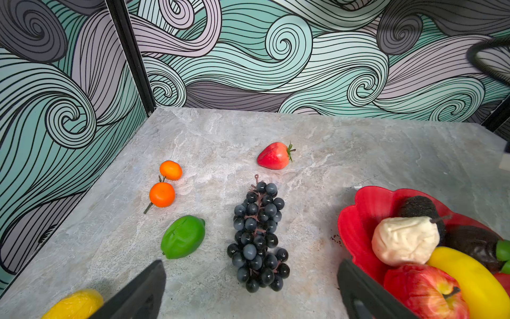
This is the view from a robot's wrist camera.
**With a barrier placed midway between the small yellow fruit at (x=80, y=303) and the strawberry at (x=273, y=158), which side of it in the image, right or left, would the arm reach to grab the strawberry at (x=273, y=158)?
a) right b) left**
a

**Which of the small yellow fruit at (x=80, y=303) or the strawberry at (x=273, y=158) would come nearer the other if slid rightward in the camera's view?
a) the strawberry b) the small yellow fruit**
b

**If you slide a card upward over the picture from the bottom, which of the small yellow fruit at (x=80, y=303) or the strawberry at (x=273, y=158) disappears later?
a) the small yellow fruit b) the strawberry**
b

